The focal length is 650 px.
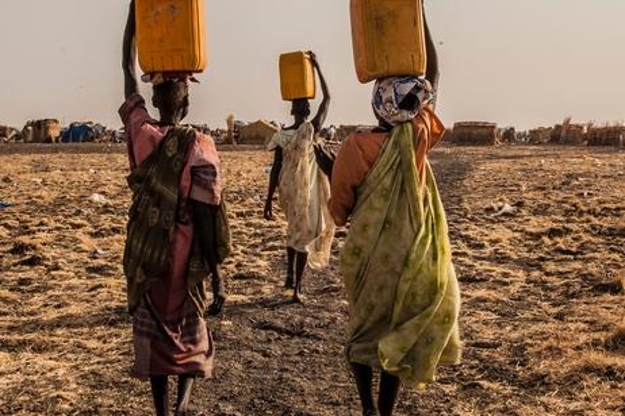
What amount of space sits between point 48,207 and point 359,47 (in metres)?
10.5

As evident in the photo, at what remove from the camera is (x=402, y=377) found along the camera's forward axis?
3.24 m

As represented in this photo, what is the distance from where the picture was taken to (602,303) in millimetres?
6346

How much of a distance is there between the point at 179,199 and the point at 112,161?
2345 cm

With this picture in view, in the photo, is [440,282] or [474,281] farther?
[474,281]

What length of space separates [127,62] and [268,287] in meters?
4.29

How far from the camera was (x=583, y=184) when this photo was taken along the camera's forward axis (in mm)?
15592

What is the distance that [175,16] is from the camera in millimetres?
3176

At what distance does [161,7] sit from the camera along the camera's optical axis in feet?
10.4

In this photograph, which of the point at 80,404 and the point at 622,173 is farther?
the point at 622,173

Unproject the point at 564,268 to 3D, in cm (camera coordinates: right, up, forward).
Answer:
(299, -70, 793)

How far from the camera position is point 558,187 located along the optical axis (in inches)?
610

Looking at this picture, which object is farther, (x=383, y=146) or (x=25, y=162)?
(x=25, y=162)

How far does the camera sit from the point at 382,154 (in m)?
3.31

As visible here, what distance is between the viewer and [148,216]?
3.15 m

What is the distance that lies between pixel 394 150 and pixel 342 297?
12.9 ft

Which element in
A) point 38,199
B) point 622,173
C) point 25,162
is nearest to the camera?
point 38,199

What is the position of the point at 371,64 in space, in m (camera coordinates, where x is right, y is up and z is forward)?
(0.29, 0.73, 3.27)

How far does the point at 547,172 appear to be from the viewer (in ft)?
63.7

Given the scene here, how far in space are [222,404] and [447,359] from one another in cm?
162

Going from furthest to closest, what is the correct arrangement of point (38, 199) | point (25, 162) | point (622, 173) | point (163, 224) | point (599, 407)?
point (25, 162)
point (622, 173)
point (38, 199)
point (599, 407)
point (163, 224)

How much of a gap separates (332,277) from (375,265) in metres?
4.74

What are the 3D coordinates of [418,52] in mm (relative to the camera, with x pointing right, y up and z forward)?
(533, 795, 3273)
